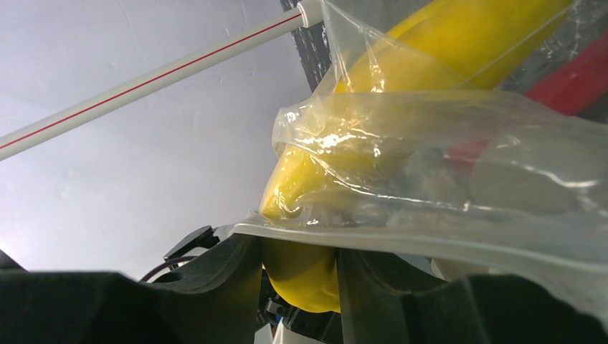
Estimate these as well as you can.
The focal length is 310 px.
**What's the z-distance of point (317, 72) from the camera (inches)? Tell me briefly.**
Relative to the camera, point (317, 72) sits at a depth of 26.5 in.

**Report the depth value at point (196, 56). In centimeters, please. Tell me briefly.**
Point (196, 56) lies at roughly 40.0 cm from the camera.

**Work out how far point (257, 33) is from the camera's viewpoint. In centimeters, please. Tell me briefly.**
The distance between the lens and point (257, 33) is 40.9 cm.

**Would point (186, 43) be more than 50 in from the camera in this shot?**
No.

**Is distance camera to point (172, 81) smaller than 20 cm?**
No.

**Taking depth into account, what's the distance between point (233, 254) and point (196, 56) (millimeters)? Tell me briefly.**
Taking depth into account, point (233, 254) and point (196, 56) are 374 mm apart.

